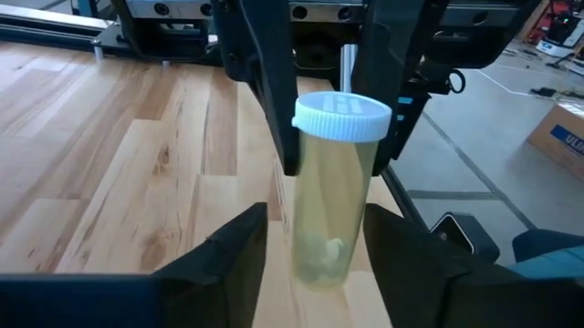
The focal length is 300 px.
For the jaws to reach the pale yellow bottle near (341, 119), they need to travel 0.4 cm right, 3.9 cm up and 1.2 cm back.
